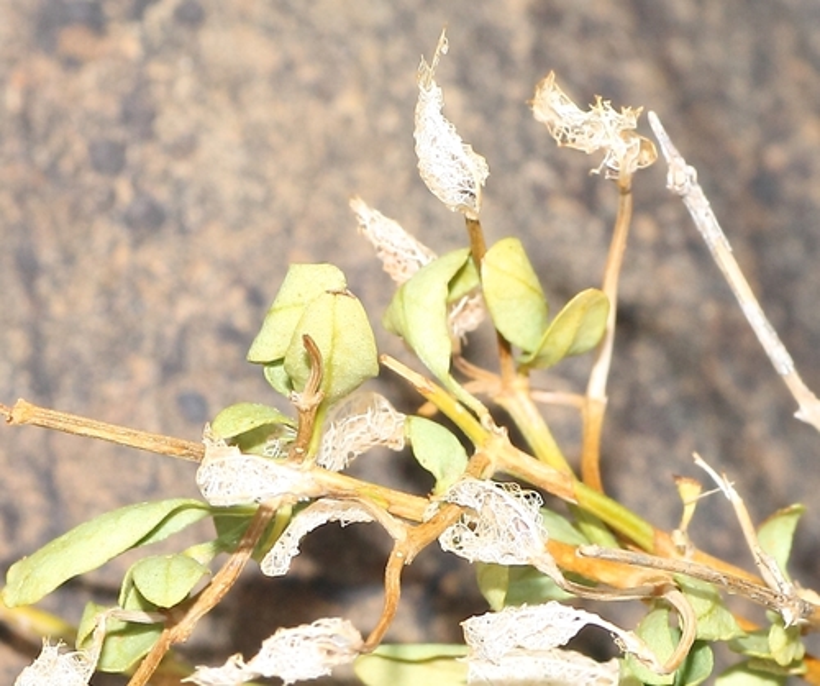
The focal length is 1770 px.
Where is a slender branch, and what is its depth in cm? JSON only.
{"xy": [607, 343], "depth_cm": 15.7}
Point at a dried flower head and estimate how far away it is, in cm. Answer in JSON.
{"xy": [445, 146], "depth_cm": 14.0}
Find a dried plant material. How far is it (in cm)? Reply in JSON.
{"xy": [542, 634], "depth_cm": 12.9}
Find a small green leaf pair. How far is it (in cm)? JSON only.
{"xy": [318, 322], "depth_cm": 12.9}
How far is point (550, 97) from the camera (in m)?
0.15
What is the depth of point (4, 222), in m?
0.19
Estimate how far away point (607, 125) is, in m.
0.15
